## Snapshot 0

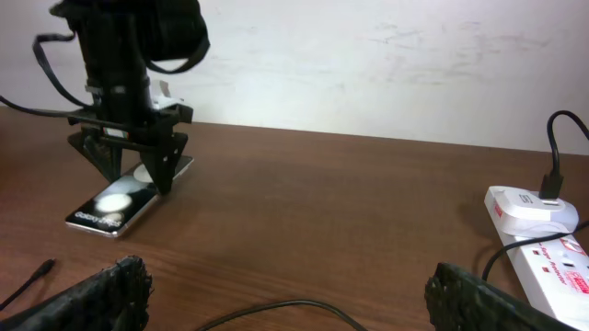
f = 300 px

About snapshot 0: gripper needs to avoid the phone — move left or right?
right
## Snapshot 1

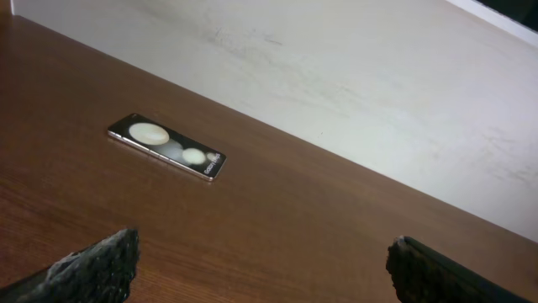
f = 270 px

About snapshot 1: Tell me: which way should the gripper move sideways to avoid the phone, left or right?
right
